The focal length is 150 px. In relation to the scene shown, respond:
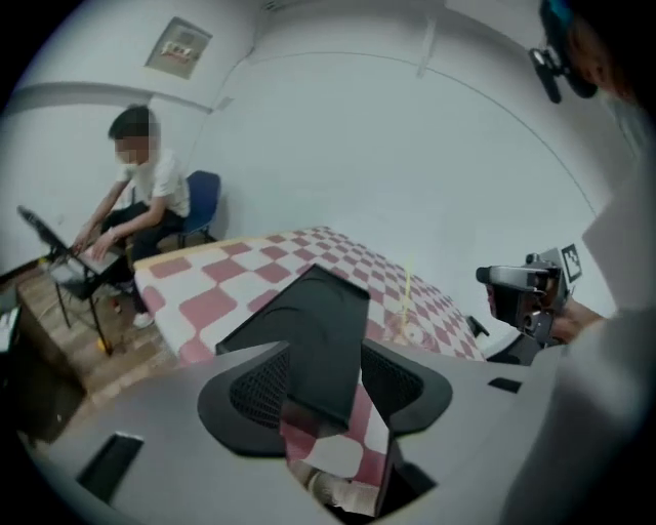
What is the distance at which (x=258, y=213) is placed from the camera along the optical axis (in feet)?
4.146

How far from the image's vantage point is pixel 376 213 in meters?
0.930

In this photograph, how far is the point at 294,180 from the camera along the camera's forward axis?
1.067 metres

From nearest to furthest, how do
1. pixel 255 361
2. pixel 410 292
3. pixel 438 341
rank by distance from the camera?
pixel 255 361 → pixel 438 341 → pixel 410 292

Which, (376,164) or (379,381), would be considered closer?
(379,381)

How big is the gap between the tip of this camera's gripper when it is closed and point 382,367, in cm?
4.0

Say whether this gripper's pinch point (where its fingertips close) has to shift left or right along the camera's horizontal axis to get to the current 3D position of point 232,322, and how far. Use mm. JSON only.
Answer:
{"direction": "left", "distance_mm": 160}

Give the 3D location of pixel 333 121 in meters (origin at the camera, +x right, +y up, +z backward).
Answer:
(0.042, 0.979, -0.846)

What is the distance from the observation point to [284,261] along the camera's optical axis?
1.448 ft

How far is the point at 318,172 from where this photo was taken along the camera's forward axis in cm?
99.0

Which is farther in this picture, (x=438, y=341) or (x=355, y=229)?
(x=355, y=229)

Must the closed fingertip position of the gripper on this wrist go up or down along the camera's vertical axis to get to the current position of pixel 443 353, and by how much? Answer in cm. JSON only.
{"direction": "down", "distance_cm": 20.9}

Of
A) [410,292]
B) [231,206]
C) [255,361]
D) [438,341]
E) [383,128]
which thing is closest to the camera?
[255,361]

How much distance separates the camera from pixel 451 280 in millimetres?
849

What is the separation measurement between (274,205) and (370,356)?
1302 millimetres

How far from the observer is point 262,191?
3.898 feet

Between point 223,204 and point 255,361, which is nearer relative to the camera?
point 255,361

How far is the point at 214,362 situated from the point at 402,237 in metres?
1.020

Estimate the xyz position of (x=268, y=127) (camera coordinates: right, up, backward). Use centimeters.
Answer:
(-49.9, 114.3, -100.7)

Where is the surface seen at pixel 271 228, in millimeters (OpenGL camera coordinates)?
(-478, 300, -1254)

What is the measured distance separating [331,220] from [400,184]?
0.504m

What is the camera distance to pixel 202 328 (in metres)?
0.182

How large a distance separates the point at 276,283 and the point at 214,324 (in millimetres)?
164

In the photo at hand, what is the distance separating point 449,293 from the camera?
0.872 m

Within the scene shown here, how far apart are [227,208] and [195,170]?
0.906m

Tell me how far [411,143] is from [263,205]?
1.183 m

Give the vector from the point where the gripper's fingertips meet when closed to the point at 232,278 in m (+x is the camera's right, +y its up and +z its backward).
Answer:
(-0.208, 0.022, -0.186)
